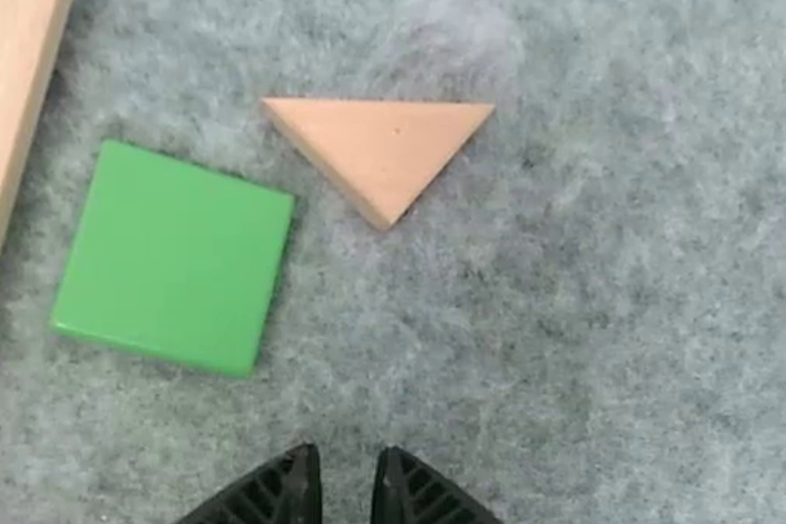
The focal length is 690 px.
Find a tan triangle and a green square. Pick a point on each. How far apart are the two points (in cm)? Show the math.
Tan triangle: at (382, 144), depth ≈ 13.3 cm
Green square: at (175, 257), depth ≈ 12.0 cm
Difference across the image ≈ 4.3 cm
Depth difference = 13.3 - 12.0 = 1.3 cm
Total distance = √(difference across the image² + depth difference²) = √(4.3² + 1.3²) = 4.5 cm
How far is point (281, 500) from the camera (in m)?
0.106
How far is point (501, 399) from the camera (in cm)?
14.3
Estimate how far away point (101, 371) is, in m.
0.125
